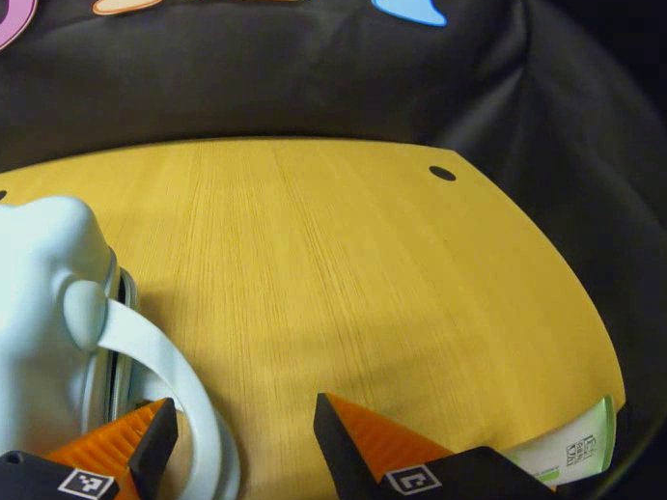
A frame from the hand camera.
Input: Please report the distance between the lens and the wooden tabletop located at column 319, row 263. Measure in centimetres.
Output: 29.2
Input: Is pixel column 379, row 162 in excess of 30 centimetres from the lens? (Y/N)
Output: Y
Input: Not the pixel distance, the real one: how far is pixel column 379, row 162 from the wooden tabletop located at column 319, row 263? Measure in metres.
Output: 0.290
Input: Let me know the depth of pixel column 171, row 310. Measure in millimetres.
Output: 219
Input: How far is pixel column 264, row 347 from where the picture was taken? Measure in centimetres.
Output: 21.4
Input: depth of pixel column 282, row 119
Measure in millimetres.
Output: 500
